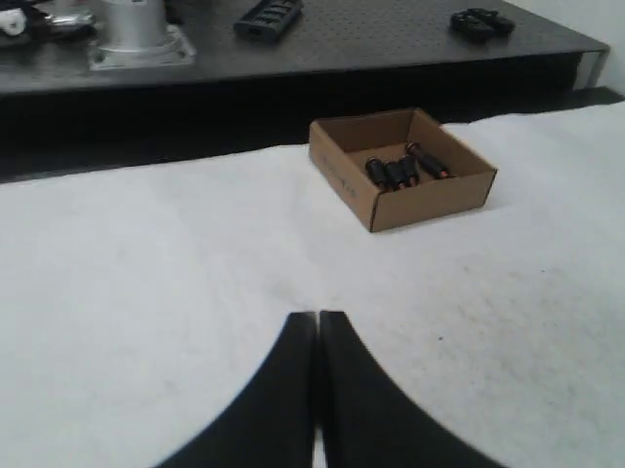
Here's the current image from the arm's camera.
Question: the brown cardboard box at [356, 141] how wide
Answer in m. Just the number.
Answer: 0.166

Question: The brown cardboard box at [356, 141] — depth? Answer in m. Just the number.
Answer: 0.577

